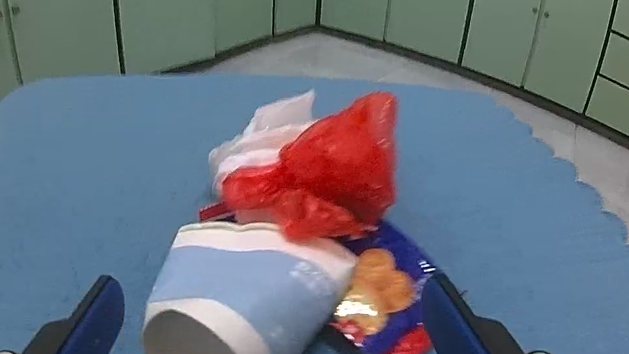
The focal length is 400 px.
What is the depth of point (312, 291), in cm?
15.3
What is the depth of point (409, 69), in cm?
200.5
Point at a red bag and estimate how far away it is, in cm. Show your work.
Location: (331, 181)
Edges: (301, 135), (360, 233)
Apparent span = sqrt((360 - 301)^2 + (233 - 135)^2) = 114 px
Actual span ≈ 5.3 cm
Depth = focal length * actual span / apparent span = 400 * 5.3 / 114 = 18.6 cm
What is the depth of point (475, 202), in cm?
25.7
